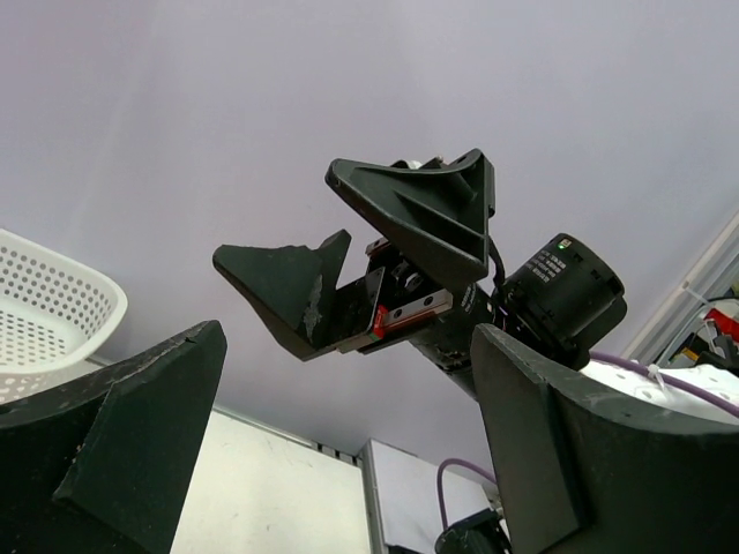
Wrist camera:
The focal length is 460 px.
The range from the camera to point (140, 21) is 51 cm.
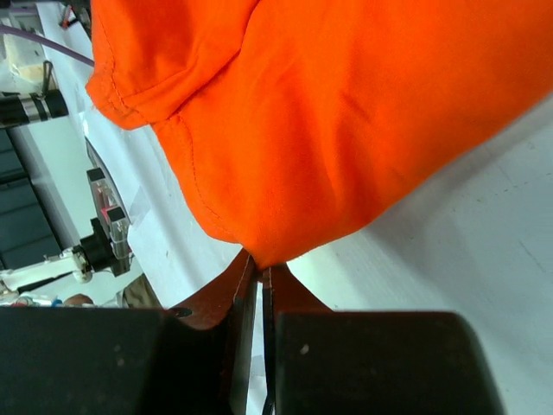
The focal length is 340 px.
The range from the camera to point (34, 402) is 3 cm.
